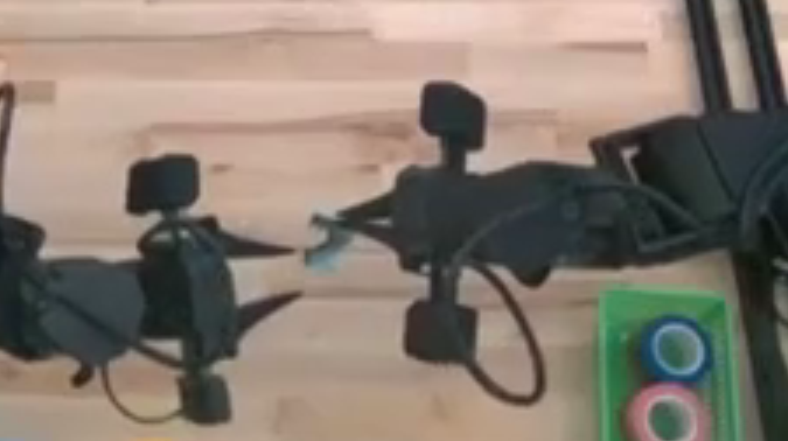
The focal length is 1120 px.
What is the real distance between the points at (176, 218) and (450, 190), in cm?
19.5
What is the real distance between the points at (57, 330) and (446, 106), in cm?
30.1
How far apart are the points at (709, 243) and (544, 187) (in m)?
0.114
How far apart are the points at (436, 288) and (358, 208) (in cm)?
8.6
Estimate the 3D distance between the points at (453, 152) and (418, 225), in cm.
10.1
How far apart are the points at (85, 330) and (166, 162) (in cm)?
15.0
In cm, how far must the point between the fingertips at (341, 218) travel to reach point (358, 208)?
2.2
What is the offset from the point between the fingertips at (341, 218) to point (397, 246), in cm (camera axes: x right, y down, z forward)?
3.4, 1.1, -5.7
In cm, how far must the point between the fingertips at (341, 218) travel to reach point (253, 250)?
7.4
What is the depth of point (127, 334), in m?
0.729
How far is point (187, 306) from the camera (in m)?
0.692
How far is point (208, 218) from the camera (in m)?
0.774
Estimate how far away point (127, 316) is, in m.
0.731
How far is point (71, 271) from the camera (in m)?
0.656
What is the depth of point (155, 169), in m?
0.771
